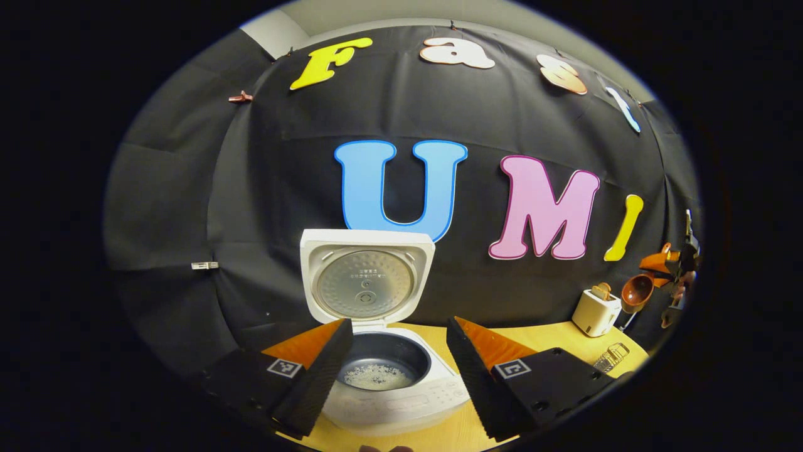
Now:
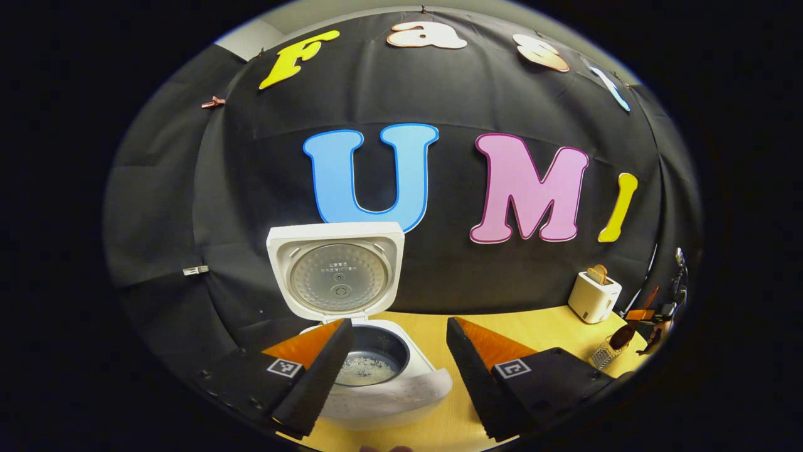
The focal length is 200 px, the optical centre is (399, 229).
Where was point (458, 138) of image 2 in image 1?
[485, 158]
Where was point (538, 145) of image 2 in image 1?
[555, 168]
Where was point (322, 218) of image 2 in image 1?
[347, 225]
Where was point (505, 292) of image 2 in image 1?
[515, 307]
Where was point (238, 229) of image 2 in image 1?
[255, 229]
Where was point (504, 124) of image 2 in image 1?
[526, 147]
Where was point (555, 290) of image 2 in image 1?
[561, 306]
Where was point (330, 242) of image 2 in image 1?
[364, 248]
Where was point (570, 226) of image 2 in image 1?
[580, 246]
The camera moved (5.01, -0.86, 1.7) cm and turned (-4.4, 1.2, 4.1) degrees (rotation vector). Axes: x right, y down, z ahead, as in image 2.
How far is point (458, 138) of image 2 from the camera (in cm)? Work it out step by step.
Same point in image 1: (485, 158)
Lens distortion: too large to triangulate
Depth ≈ 40.2 cm
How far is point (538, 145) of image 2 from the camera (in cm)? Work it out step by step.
Same point in image 1: (555, 168)
Lens distortion: too large to triangulate
Depth ≈ 36.7 cm
